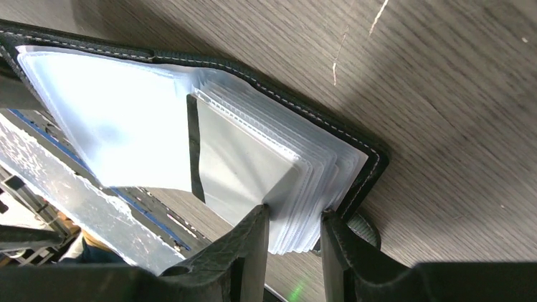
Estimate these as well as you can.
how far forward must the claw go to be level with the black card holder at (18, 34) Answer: I'd say 0.03 m.
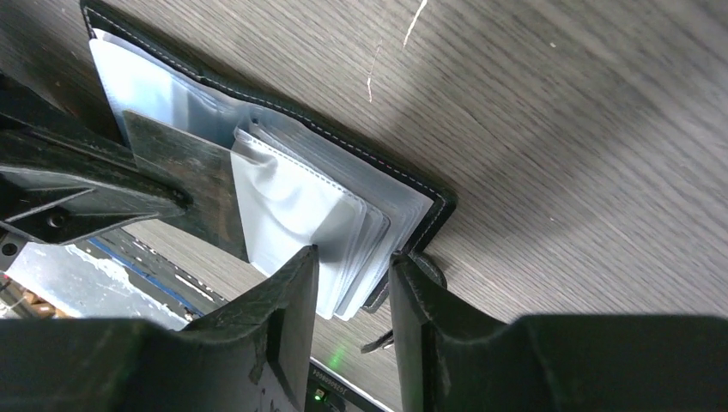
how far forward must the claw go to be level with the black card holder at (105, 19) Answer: I'd say 0.06 m.
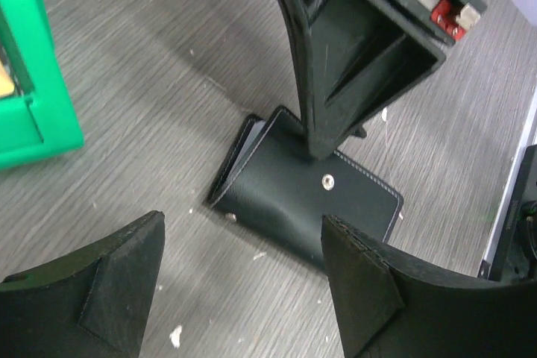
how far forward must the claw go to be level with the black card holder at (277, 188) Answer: I'd say 0.03 m.
